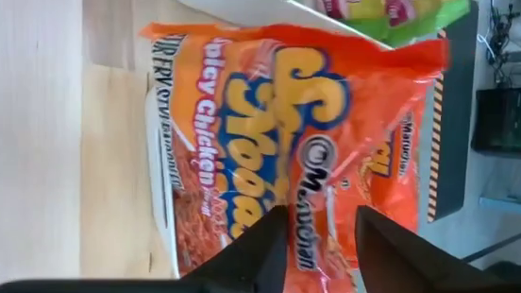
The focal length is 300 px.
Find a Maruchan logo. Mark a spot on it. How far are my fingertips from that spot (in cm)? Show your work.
Where the fingertips would meet: pixel (322, 220), depth ~ 10.9 cm
Maruchan logo: pixel (318, 147), depth ~ 9.9 cm
Forward = object depth - fingertip depth = 9.9 - 10.9 = -1.0 cm
Right of the fingertips ~ -0.2 cm
Down from the fingertips ~ -2.5 cm
Total distance = sqrt(forward**2 + right**2 + down**2) = sqrt((-1.0)**2 + (-0.2)**2 + (-2.5)**2) = 2.7 cm
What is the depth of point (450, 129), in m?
2.127
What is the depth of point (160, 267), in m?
0.239
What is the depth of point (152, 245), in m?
0.233
